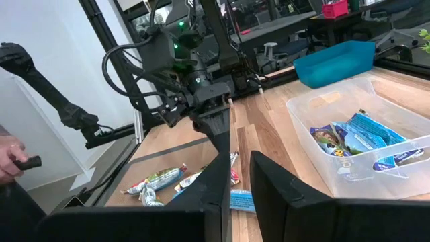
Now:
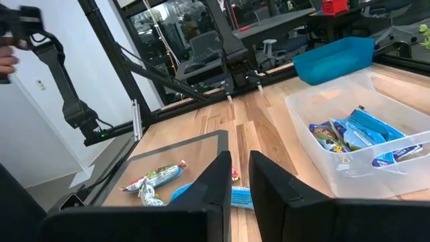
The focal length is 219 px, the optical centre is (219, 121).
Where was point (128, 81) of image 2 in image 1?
[130, 83]
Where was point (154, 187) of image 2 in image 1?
[155, 190]
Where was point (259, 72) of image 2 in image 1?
[259, 76]
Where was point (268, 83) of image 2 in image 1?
[269, 86]
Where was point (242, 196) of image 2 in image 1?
[243, 199]
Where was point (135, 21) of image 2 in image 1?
[137, 24]
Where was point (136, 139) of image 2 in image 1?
[137, 142]
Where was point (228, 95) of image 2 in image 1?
[229, 98]
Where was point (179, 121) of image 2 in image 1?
[180, 124]
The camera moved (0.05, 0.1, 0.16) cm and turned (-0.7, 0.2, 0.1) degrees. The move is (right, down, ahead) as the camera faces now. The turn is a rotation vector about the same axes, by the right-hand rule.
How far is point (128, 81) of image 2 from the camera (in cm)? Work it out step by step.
Same point in image 1: (130, 83)
Lens distortion: small
With the camera's turn undone = (130, 83) rotated by (0.7, -0.2, -0.1) degrees = (129, 80)
Disparity in x = 129 − 128 = 1 px, too small to triangulate
Depth ≈ 75.0 cm
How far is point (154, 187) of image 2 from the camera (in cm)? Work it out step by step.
Same point in image 1: (155, 190)
Lens distortion: small
With the camera's turn undone = (155, 190) rotated by (0.7, -0.2, -0.1) degrees = (155, 187)
Disparity in x = 155 − 154 = 1 px, too small to triangulate
Depth ≈ 42.2 cm
